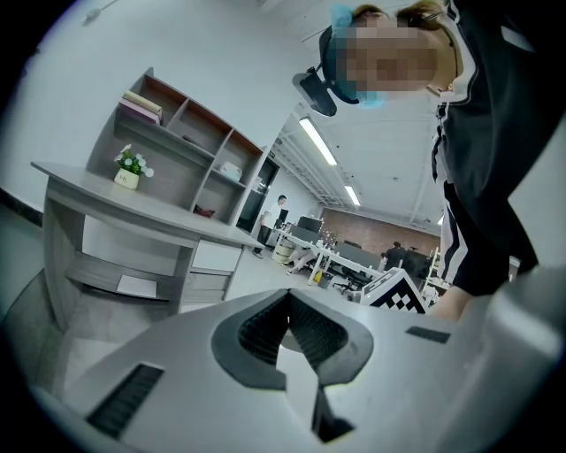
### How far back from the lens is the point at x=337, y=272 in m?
Around 4.50 meters

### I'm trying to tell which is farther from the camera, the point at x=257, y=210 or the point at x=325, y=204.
The point at x=325, y=204

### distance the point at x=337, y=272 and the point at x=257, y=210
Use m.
Around 3.58 meters

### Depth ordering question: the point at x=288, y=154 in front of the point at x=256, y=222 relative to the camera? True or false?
True

